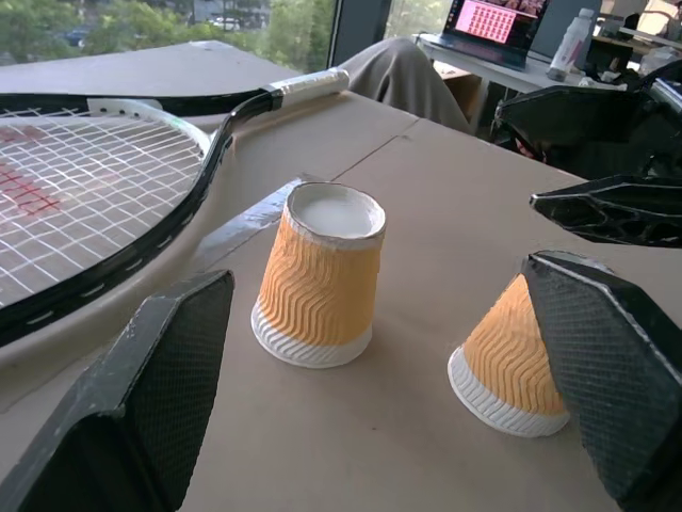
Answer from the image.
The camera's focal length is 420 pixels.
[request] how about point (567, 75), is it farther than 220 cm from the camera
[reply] no
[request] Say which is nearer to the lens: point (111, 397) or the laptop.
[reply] point (111, 397)
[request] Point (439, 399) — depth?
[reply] 23.9 cm
